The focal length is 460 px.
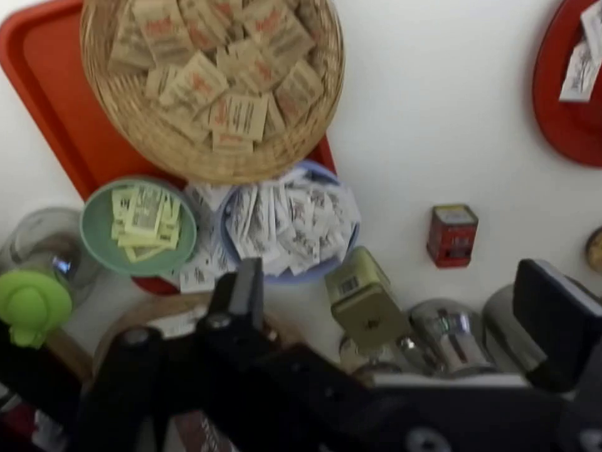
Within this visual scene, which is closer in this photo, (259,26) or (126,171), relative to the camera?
(259,26)

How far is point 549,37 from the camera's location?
472 millimetres

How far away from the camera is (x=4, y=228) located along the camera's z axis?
0.563 meters

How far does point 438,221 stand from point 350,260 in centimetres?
11.8

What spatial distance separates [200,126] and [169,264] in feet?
0.548

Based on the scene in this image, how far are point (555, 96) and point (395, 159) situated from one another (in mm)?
182

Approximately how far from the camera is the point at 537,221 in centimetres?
59.6

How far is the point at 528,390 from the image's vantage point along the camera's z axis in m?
0.097

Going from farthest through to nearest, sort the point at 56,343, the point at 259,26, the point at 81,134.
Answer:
the point at 56,343 → the point at 81,134 → the point at 259,26

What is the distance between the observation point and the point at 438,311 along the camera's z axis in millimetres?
637

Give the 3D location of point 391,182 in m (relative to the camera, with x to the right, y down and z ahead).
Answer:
(0.109, -0.053, 0.555)

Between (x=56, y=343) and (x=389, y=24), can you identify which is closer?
(x=389, y=24)

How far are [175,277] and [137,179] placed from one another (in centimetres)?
14.8

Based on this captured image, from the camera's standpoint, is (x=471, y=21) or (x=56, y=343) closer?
(x=471, y=21)

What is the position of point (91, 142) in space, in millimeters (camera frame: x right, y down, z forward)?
(-233, -93, 513)

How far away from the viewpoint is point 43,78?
1.566 feet

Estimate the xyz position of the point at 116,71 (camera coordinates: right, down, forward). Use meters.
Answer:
(-0.169, -0.141, 0.422)

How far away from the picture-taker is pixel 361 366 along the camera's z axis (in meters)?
0.616

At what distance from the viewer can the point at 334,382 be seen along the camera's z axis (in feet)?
0.289

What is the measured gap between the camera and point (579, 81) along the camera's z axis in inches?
19.47

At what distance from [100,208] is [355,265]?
30.4 centimetres

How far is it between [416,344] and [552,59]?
1.239 ft

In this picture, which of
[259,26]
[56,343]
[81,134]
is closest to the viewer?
[259,26]
